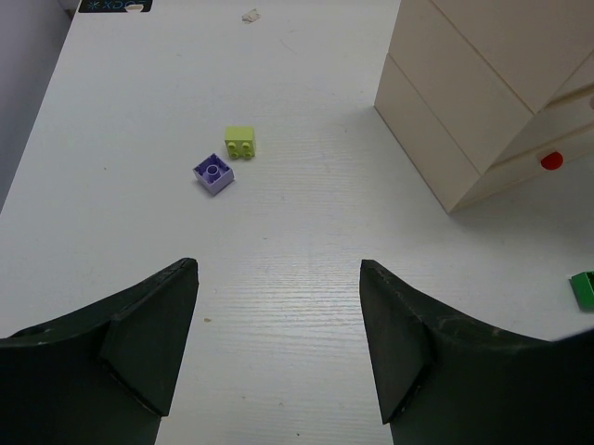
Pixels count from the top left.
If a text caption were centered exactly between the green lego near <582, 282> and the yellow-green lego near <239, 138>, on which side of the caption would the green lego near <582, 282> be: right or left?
Right.
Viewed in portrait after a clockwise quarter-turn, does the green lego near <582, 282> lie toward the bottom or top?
Bottom.
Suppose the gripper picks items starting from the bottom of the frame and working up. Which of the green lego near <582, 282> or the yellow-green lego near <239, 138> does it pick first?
The green lego.
